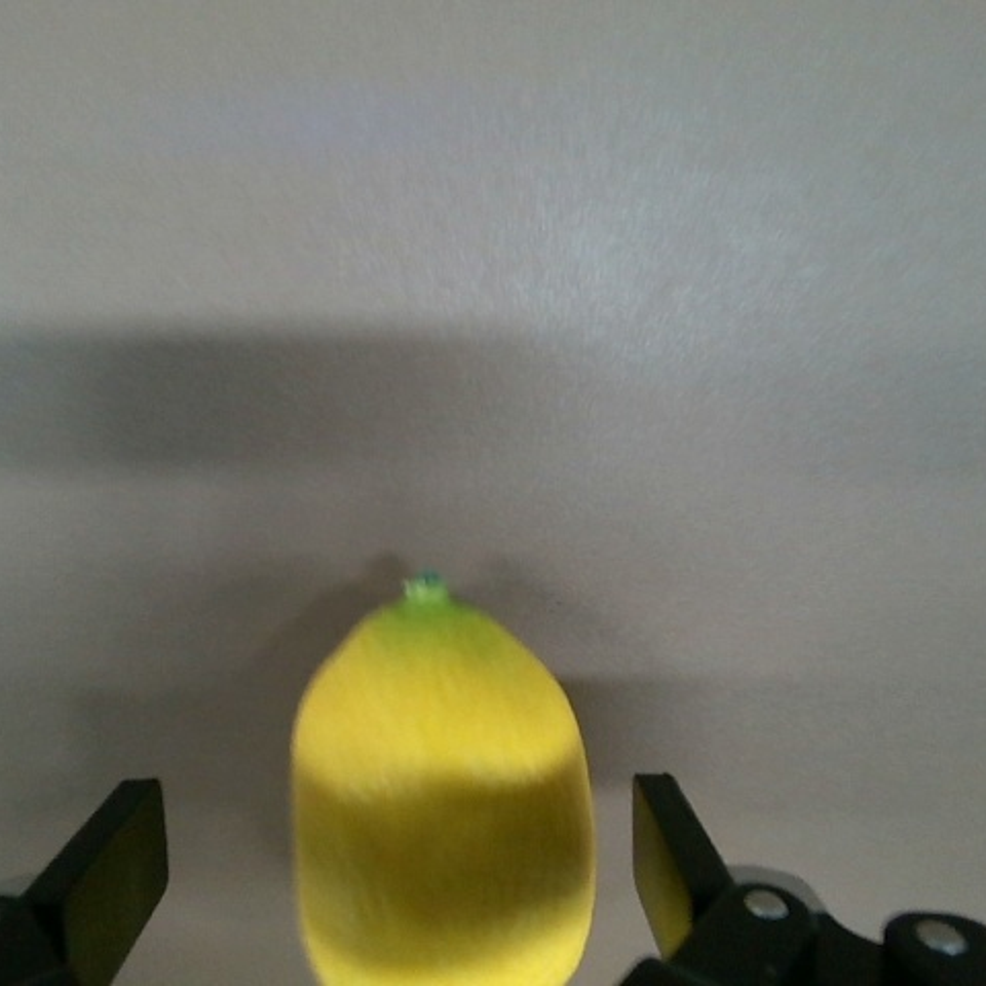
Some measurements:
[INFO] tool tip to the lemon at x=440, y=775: 3.5 cm
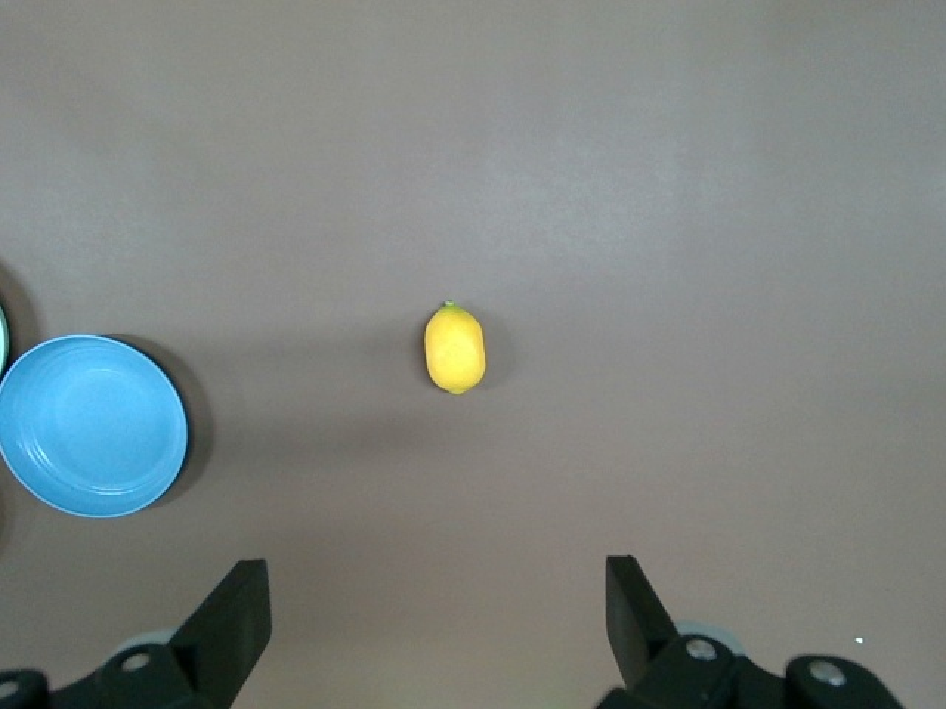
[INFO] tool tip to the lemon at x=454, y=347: 39.4 cm
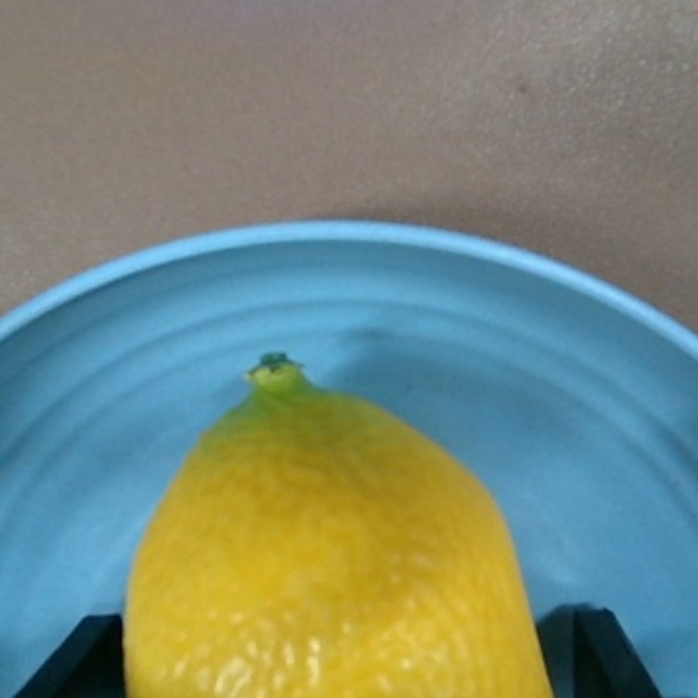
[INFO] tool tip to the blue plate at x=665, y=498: 7.3 cm
